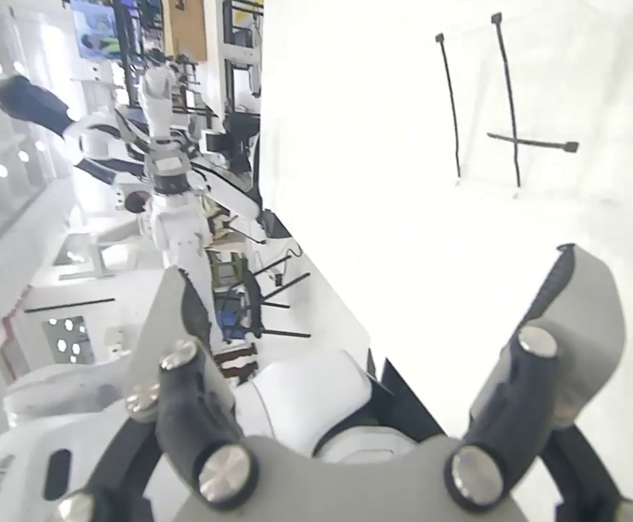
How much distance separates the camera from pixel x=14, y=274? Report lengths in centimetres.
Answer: About 485.2 centimetres.
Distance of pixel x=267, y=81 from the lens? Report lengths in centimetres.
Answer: About 71.0 centimetres.
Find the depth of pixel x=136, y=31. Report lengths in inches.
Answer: About 152.4 inches.
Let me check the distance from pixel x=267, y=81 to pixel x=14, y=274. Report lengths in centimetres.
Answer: About 547.9 centimetres.
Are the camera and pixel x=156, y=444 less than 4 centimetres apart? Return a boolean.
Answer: False
